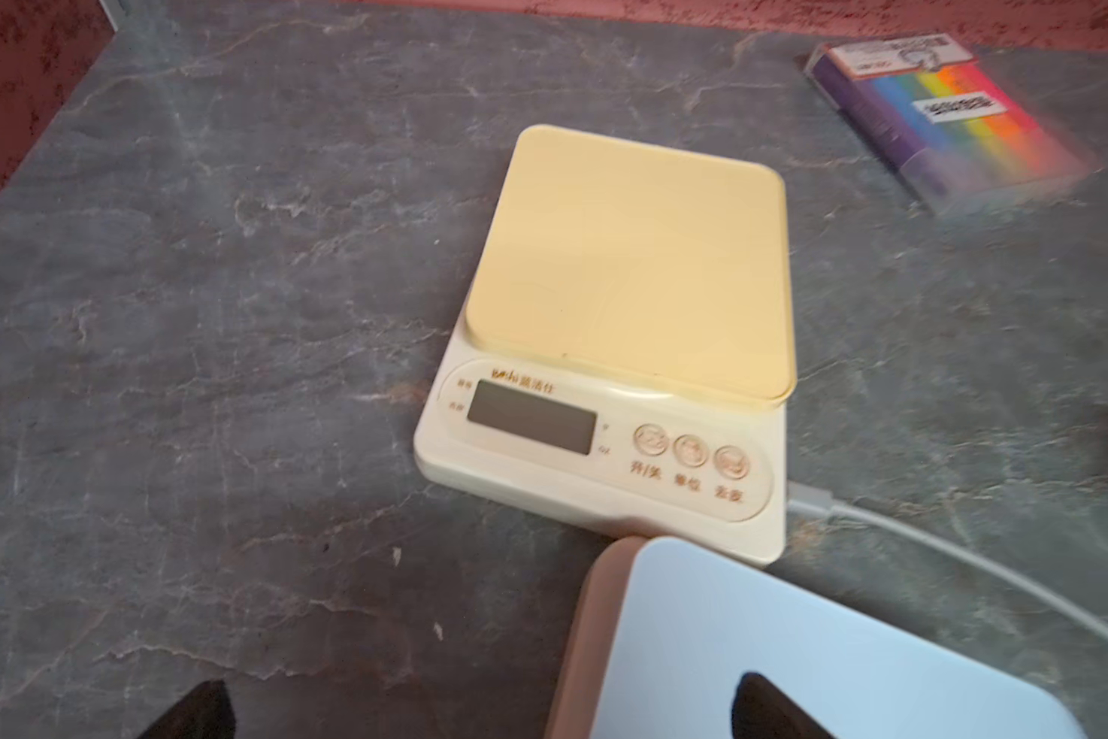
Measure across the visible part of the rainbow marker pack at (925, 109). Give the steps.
Physical size ≈ 13.7 cm
Opposite edges: (847, 43), (1032, 201)
Size in the image = √((1032 − 847)² + (201 − 43)²) = 243 px
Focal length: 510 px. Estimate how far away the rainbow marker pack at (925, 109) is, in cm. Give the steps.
Distance from the camera = focal length × physical size ÷ size in the image = 510 × 13.7 ÷ 243 = 28.8 cm
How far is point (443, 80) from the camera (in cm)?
32.3
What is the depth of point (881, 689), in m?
0.14
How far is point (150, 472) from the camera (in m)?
0.20
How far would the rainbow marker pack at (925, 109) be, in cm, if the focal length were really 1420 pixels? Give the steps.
Distance from the camera = focal length × physical size ÷ size in the image = 1420 × 13.7 ÷ 243 = 80.1 cm
